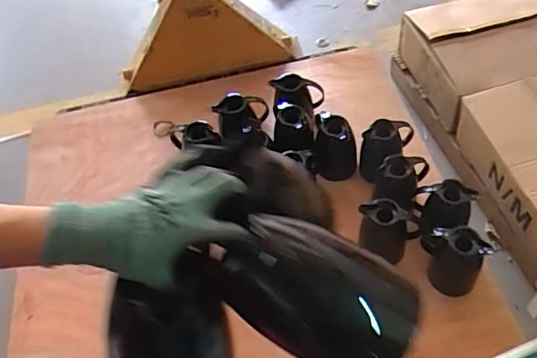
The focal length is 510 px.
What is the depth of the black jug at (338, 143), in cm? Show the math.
Edge pixels: (335, 114), (335, 181)
Real size ≈ 20.1 cm
Size in pixels = 181 - 114 = 67 px
Distance = focal length × real size / size in pixels = 510 × 20.1 / 67 = 153.0 cm
